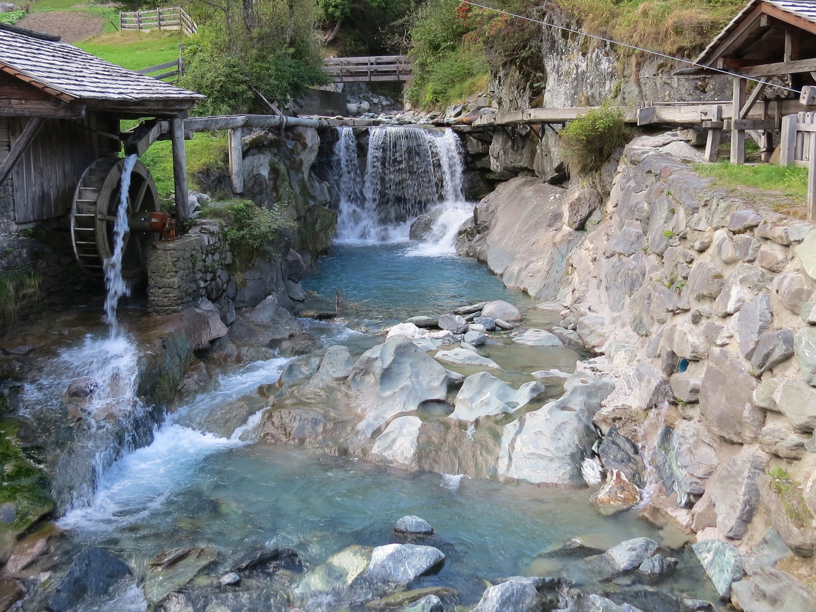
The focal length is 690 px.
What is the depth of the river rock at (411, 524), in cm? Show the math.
Edges: (393, 527), (433, 530)
Actual size ~ 36.3 cm
Apparent size = sqrt((433 - 393)**2 + (530 - 527)**2) = 40 px
Depth = focal length * actual size / apparent size = 690 * 36.3 / 40 = 626.2 cm
